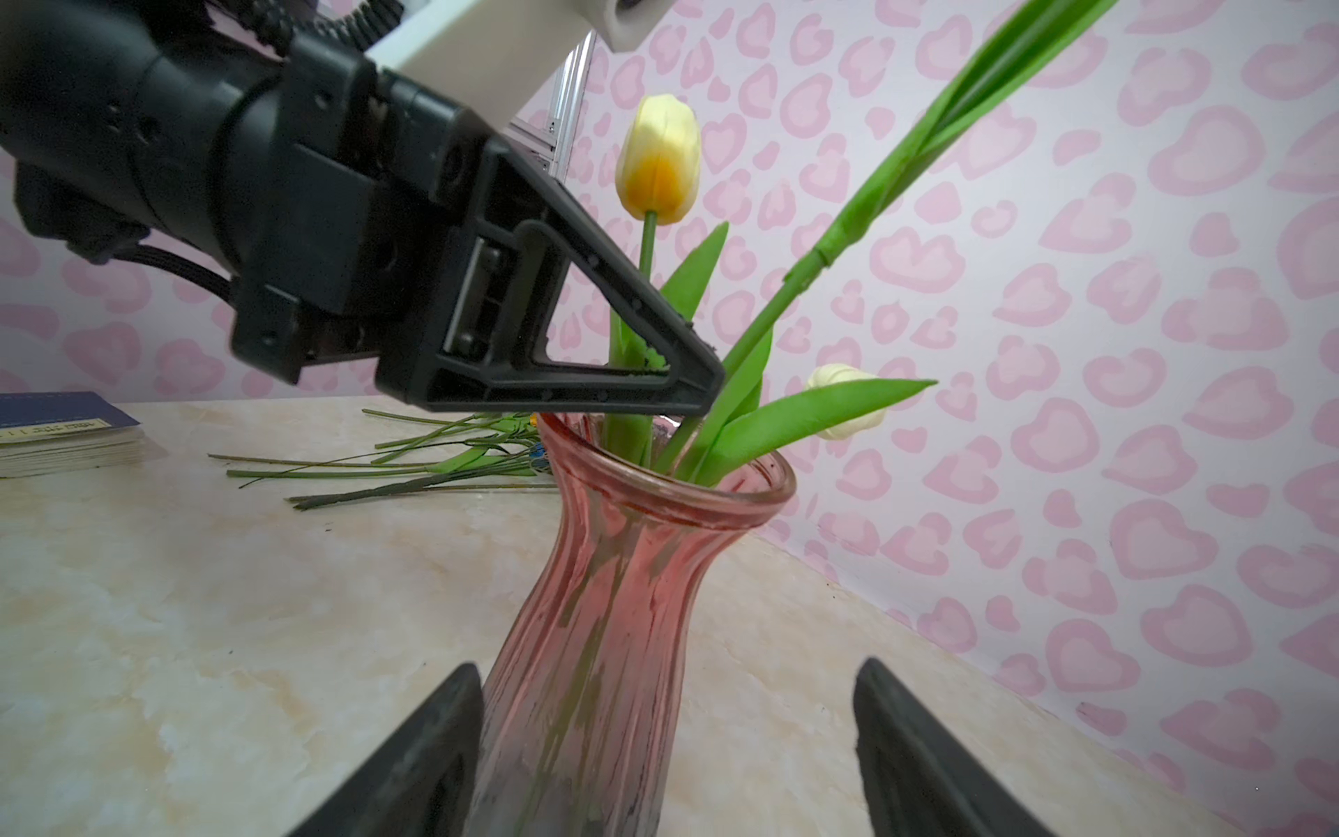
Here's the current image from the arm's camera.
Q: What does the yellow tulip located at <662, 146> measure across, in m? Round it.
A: 0.03 meters
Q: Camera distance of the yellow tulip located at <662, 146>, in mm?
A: 181 millimeters
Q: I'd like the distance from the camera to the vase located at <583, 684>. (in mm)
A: 167 millimeters
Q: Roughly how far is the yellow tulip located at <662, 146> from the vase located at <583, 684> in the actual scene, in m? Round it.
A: 0.19 meters
